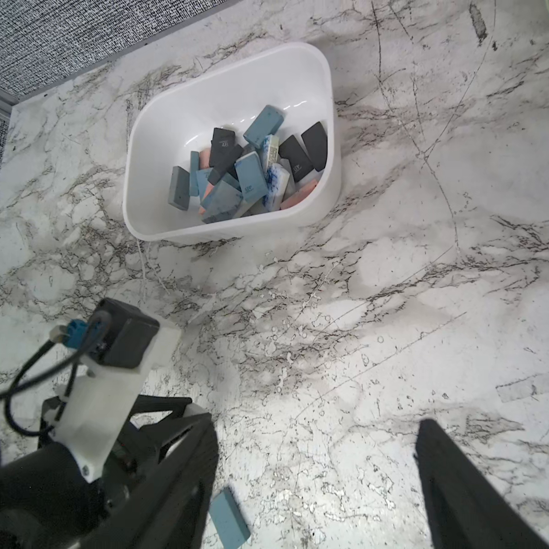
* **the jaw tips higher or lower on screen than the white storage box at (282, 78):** lower
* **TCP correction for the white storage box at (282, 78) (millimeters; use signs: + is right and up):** [-42, 108]
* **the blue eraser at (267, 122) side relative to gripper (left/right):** left
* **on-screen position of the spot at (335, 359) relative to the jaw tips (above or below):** above
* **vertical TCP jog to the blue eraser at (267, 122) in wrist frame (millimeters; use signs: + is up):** 67
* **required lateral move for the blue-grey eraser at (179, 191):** left
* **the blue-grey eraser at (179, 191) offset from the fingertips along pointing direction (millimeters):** 311
